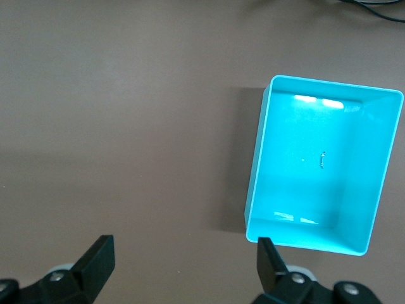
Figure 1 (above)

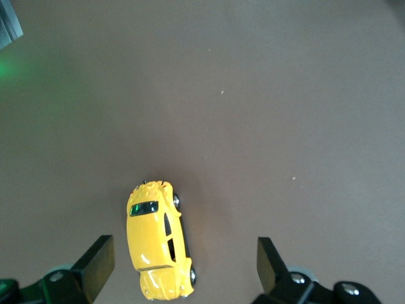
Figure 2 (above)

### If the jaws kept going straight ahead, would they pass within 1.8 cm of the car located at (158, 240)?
No

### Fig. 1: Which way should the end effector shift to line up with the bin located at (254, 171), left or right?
Going by the photo, right.

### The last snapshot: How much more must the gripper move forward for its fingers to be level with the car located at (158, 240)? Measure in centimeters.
Approximately 4 cm.

